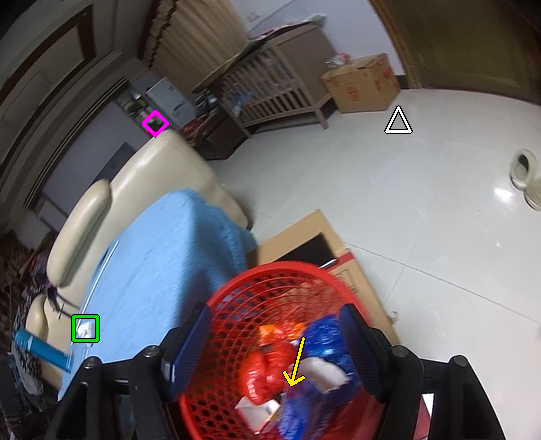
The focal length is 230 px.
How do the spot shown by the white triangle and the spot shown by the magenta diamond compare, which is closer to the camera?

The spot shown by the white triangle.

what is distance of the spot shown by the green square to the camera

0.35 meters.

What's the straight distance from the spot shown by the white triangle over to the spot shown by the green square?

1.85 meters.

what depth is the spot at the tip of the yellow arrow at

0.17 meters.

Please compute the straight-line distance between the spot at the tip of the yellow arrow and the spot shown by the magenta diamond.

5.08 meters.

